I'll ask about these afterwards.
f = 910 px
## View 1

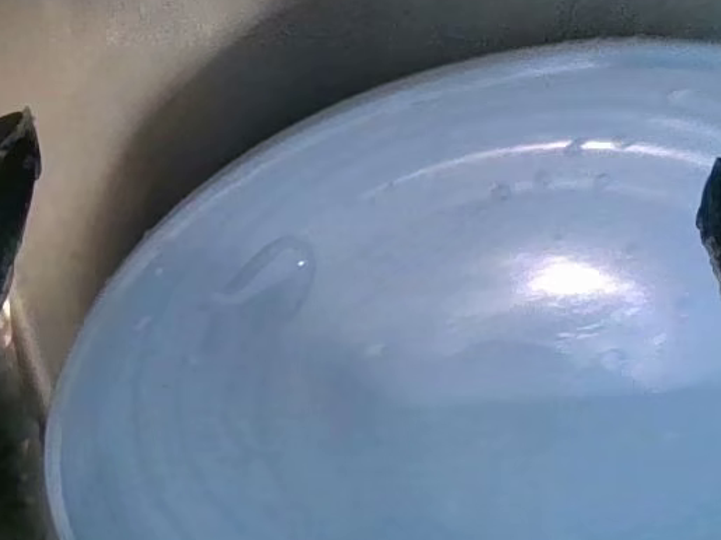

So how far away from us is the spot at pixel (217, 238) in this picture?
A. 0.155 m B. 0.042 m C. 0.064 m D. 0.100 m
A
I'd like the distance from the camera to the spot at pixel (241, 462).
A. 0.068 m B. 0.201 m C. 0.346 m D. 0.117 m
B
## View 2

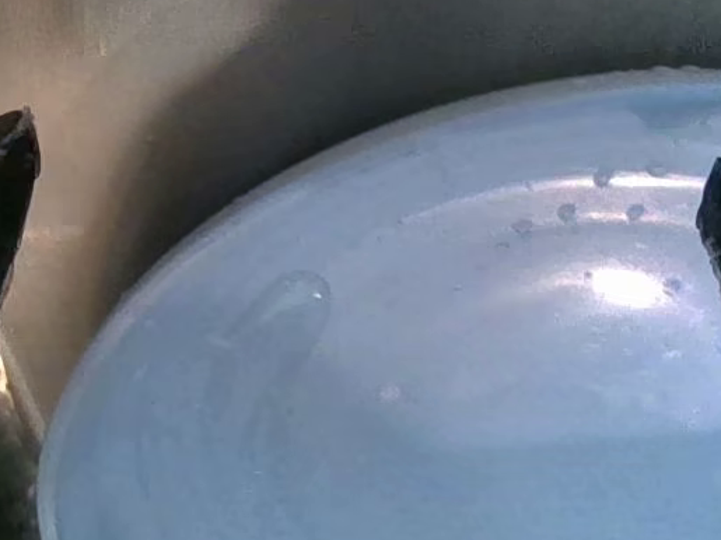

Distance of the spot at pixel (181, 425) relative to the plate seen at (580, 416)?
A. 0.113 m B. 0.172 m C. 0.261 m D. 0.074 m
D
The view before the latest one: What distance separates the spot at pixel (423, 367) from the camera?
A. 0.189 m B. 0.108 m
A
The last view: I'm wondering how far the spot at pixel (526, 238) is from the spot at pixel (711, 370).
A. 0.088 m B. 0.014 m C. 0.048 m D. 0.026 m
C
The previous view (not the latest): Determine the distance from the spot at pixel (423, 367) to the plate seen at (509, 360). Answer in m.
0.017 m
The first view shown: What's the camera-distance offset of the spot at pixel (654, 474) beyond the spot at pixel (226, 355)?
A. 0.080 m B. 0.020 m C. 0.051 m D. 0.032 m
D
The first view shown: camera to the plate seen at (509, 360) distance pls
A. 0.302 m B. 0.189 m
B
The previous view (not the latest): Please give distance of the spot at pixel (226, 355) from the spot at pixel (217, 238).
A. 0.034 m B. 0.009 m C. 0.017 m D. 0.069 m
A
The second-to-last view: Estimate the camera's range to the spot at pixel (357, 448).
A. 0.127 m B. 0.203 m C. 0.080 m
B
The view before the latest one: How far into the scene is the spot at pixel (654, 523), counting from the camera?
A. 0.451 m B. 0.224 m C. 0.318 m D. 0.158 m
B
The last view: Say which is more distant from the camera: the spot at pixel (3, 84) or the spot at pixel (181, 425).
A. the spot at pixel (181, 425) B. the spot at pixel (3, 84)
A
